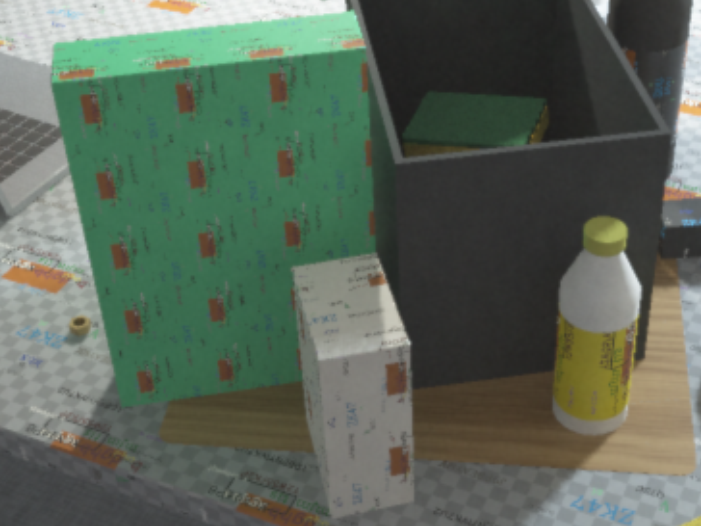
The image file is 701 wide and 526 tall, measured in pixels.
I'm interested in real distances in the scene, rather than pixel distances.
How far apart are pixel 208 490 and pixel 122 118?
0.285 metres

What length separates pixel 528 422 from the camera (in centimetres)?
99.7

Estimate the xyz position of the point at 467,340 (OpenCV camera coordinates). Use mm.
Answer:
(91, 60, 1007)

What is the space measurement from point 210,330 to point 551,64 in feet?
1.422

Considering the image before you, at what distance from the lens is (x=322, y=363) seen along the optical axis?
0.839 metres

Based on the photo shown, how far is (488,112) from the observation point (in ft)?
3.643

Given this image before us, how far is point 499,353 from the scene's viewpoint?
1020mm

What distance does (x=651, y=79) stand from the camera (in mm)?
1155

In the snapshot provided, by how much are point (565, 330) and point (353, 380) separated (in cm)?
17.8

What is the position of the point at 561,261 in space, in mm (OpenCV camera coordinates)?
(160, -1, 969)

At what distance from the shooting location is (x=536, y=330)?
3.313ft

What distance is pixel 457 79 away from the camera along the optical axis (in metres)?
1.202

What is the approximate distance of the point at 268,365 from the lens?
3.379 feet

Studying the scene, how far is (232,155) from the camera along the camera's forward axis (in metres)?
0.902

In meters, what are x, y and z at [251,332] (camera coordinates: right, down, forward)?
(-0.077, 0.054, 1.006)
